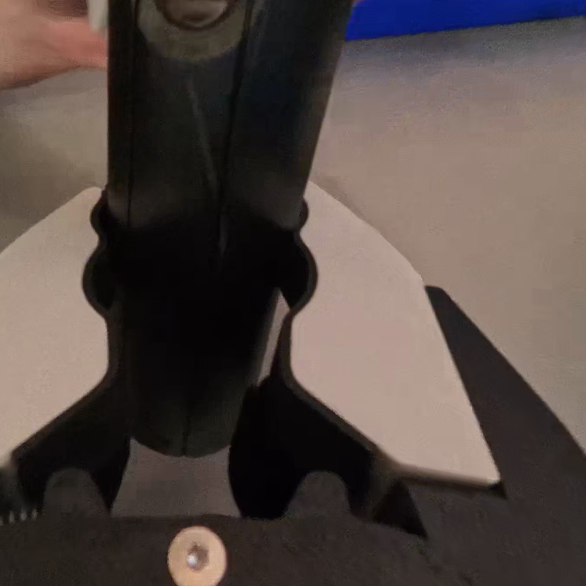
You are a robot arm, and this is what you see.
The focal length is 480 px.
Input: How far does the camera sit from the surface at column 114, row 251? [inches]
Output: ~4.0 inches
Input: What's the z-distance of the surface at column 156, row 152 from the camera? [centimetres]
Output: ~8.3 centimetres
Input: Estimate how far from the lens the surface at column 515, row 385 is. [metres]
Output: ~0.084 metres
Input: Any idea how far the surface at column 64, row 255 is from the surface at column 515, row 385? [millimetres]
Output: ~81 millimetres
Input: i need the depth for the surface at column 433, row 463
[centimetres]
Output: ~7.1 centimetres
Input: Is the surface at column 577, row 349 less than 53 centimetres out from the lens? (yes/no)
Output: yes
